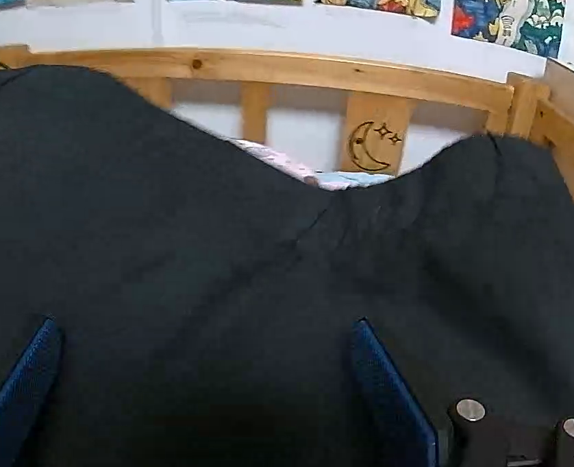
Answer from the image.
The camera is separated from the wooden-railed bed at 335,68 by 0.691m.
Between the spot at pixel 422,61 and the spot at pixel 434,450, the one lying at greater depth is the spot at pixel 422,61.
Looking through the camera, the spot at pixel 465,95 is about 0.698m away.
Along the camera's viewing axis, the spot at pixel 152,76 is 0.712m out.
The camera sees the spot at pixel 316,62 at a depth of 0.689m.
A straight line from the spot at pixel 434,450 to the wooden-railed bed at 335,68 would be 0.701m long.
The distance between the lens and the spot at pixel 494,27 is 0.675m.
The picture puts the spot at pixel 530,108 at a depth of 0.666m.
